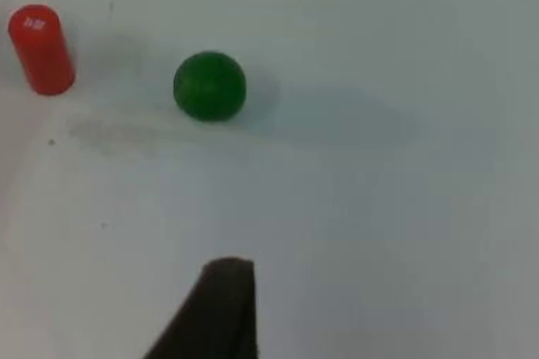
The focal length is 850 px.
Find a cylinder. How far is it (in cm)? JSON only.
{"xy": [34, 25], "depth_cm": 48.3}
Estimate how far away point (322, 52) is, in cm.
55.9
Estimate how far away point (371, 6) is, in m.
0.582
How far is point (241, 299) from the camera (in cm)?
10.0
